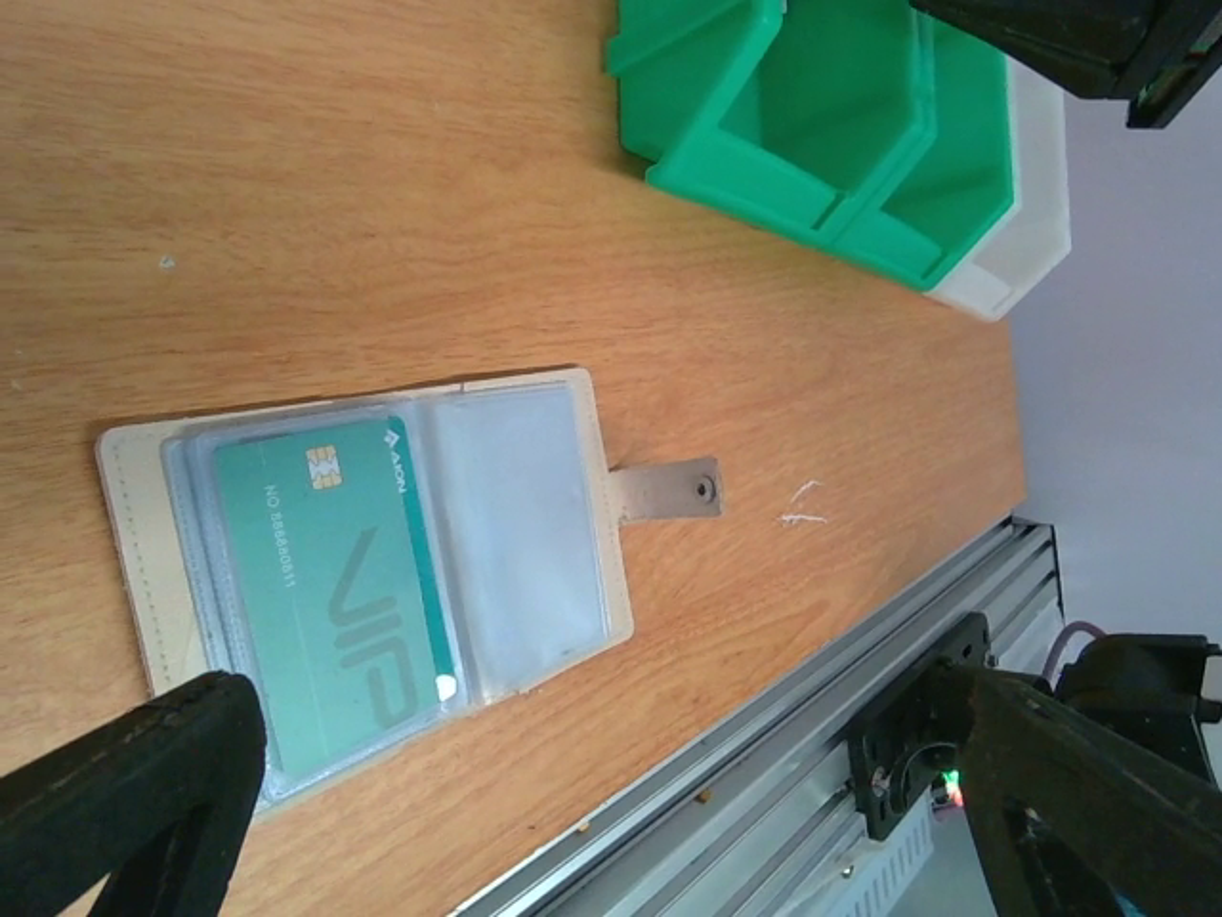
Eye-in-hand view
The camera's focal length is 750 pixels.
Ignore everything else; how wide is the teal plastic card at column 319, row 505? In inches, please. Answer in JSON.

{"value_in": 2.1}

